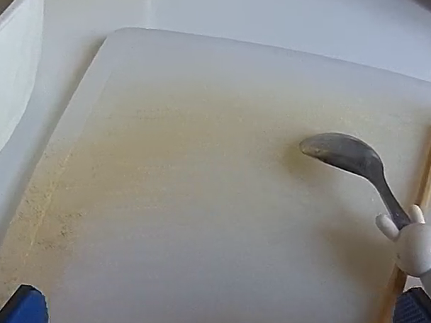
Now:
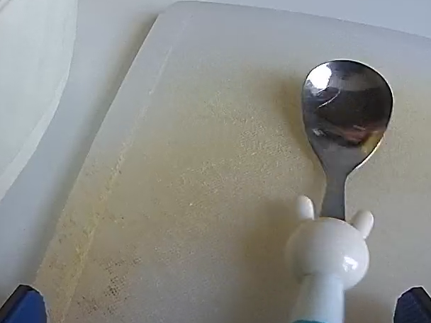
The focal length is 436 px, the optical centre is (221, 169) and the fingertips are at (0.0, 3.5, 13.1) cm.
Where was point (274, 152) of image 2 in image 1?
[203, 154]
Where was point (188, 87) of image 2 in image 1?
[131, 98]
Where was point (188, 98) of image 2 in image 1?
[131, 106]
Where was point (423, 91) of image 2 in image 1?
[332, 103]
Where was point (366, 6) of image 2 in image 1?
[287, 32]
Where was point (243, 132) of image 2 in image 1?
[176, 136]
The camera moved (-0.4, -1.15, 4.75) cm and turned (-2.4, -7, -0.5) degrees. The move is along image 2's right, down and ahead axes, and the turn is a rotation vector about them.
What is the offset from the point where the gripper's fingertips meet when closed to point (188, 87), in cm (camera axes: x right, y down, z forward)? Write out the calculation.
Same point in image 1: (131, 98)
Lens distortion: small
With the camera's turn undone = (131, 98) rotated by (2.4, 7, 0.5) degrees = (186, 80)
Parallax in y = 80 - 87 = -7 px, too small to triangulate
Depth by eye ~ 16.8 cm
Right of the camera = (x - centre x) * depth / focal length = (188 - 221) * 16.8 / 436 = -1.3 cm
Down from the camera = (y - centre y) * depth / focal length = (87 - 169) * 16.8 / 436 = -3.2 cm
Offset = (right, down, depth) - fingertips = (-1.3, -3.2, 16.8) - (0.0, 3.5, 13.1) = (-1.3, -6.7, 3.7) cm
Between the fingers? no
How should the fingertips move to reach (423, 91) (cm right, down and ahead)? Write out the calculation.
Same point in image 1: (332, 103)
Lens distortion: too large to triangulate
Depth by eye ~ 17.1 cm
Right of the camera ~ 8.7 cm
Down from the camera ~ -3.4 cm
Offset = (right, down, depth) - fingertips = (8.7, -3.4, 17.1) - (0.0, 3.5, 13.1) = (8.7, -6.9, 4.0) cm
Between the fingers? no
